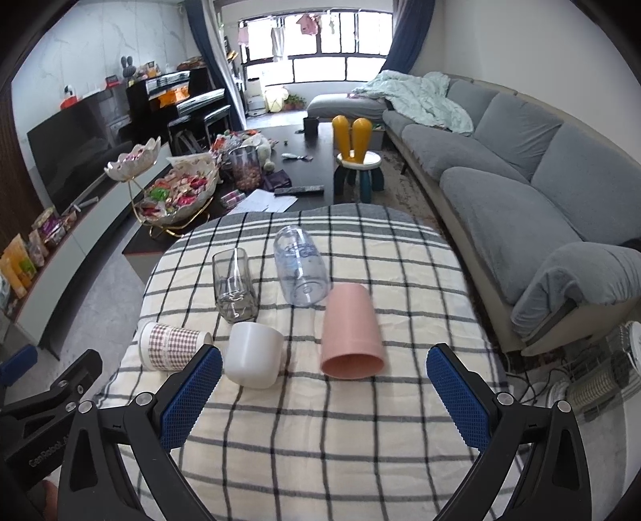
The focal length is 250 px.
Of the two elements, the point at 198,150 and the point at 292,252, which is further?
the point at 198,150

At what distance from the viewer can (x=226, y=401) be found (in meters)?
0.269

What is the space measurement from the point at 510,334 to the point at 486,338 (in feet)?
1.359

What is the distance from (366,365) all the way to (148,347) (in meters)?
0.278

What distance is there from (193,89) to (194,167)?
2.822 m

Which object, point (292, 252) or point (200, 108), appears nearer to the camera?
point (292, 252)

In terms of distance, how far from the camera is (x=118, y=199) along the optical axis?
1.258 metres

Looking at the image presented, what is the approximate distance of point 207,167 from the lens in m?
0.696

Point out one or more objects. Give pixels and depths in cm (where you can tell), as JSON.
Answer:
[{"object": "clear plastic tumbler", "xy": [301, 273]}, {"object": "snack stand", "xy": [172, 192], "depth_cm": 63.9}, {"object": "plaid paper cup", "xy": [168, 346], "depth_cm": 25.7}, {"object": "grey sofa", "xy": [521, 180], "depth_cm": 94.7}, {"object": "checked tablecloth", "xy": [320, 441], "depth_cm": 23.8}, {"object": "white cup", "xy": [252, 354], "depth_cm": 25.9}]

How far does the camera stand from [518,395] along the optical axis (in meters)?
0.593

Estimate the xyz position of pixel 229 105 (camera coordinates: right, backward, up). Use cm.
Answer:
(-120.2, -241.6, 215.7)

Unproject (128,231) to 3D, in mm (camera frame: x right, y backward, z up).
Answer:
(-1501, -1437, 340)

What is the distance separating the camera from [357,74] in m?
3.397

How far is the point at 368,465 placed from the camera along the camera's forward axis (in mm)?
213

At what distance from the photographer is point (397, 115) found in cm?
162.4

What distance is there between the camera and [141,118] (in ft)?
4.946

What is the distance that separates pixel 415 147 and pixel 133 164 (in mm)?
1360

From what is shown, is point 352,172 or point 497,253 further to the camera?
point 352,172
